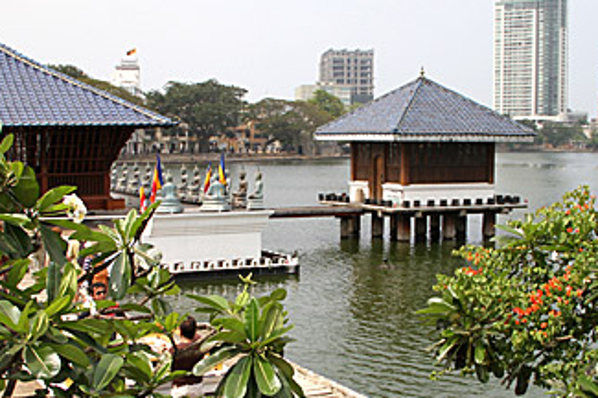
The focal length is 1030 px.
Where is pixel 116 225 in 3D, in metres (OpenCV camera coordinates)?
(-0.82, 0.12, 4.66)

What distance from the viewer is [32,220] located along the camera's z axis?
164 inches

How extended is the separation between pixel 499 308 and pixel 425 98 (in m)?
28.1

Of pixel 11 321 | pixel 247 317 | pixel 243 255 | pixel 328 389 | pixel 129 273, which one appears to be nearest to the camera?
pixel 11 321

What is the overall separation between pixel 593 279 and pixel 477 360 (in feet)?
3.43

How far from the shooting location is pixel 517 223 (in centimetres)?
763

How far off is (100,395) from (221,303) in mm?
1528

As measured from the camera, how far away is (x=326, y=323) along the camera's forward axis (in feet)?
65.1

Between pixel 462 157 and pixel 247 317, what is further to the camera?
pixel 462 157

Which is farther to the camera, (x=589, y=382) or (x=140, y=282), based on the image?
(x=589, y=382)

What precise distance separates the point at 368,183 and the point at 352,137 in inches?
70.0

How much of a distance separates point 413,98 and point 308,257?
292 inches

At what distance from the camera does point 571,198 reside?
24.9ft

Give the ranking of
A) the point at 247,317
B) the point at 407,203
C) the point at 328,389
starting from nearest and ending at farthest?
the point at 247,317
the point at 328,389
the point at 407,203

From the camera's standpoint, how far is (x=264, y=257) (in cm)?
2639

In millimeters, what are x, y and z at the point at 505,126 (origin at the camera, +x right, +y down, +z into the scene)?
(6899, -2426, 34385)

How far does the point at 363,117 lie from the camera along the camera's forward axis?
35.6m

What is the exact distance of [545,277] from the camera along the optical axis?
7.50m

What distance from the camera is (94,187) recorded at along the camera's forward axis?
23463 millimetres

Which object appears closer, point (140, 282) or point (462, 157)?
point (140, 282)

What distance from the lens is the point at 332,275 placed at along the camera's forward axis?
2655 centimetres

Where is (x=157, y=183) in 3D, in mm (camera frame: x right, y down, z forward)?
(-3276, -356, 23880)

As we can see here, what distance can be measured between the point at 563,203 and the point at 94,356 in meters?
4.78
